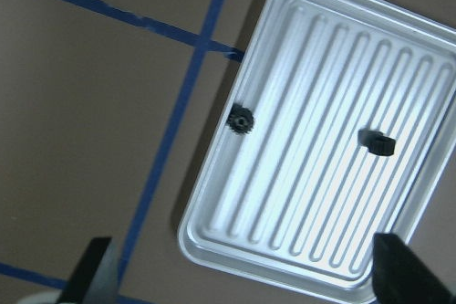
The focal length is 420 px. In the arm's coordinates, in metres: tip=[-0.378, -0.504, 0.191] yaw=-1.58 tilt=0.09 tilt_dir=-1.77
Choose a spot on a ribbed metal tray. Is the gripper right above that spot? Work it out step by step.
Ribbed metal tray: at (290, 202)
Where the gripper would land: (204, 131)
Offset right in the picture ≈ 0.074 m
Offset up in the picture ≈ -0.066 m
Picture right, in the arm's axes = (cos(yaw), sin(yaw)) = (cos(-1.58), sin(-1.58)) = (-0.009, -1.000)
Picture up, in the arm's axes = (-sin(yaw), cos(yaw)) = (1.000, -0.009)
Move = offset right × picture right + offset up × picture up = 0.074 × (-0.009, -1.000) + (-0.066) × (1.000, -0.009) = (-0.067, -0.073) m
Target = tip + move = (-0.378, -0.504) + (-0.067, -0.073) = (-0.445, -0.577) m
Length of the move = √((-0.067)² + (-0.073)²) = 0.099 m
Lined up (within 0.02 m)? 0.099 ≥ 0.02, so no
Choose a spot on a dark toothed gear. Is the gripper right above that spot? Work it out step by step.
Dark toothed gear: at (241, 120)
Where the gripper would land: (204, 131)
Offset right in the picture ≈ 0.029 m
Offset up in the picture ≈ 0.011 m
Picture right, in the arm's axes = (cos(yaw), sin(yaw)) = (cos(-1.58), sin(-1.58)) = (-0.009, -1.000)
Picture up, in the arm's axes = (-sin(yaw), cos(yaw)) = (1.000, -0.009)
Move = offset right × picture right + offset up × picture up = 0.029 × (-0.009, -1.000) + 0.011 × (1.000, -0.009) = (0.011, -0.029) m
Target = tip + move = (-0.378, -0.504) + (0.011, -0.029) = (-0.367, -0.533) m
Length of the move = √(0.011² + (-0.029)²) = 0.031 m
Lined up (within 0.02 m)? 0.031 ≥ 0.02, so no
